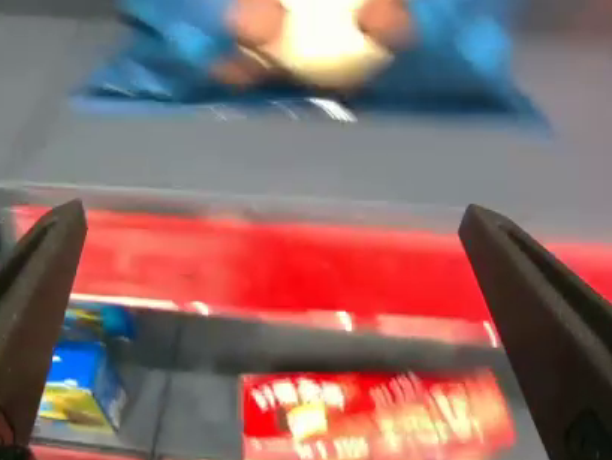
### Seen from the camera, which is farther off, the red strip @ (259, 270) or pixel (579, 388)?
The red strip @ (259, 270)

### I'm trying to figure out if pixel (101, 6) or pixel (59, 439) is closer to the camera. Which?
Pixel (101, 6)

### what depth is pixel (579, 343) at
Approx. 8.7 centimetres

### Range to pixel (117, 255)?
Approx. 19.2 centimetres

### Could you estimate how far pixel (329, 241) is from the camera?
Approx. 19.2 centimetres

### Give the 3D distance separating pixel (329, 241) and the red strip @ (259, 270).
Approx. 3.1 centimetres

### Report the depth value at pixel (317, 303).
Approx. 20.6 centimetres

### What is the Euclidean distance between pixel (317, 303) and pixel (117, 255)?
Approx. 8.5 centimetres

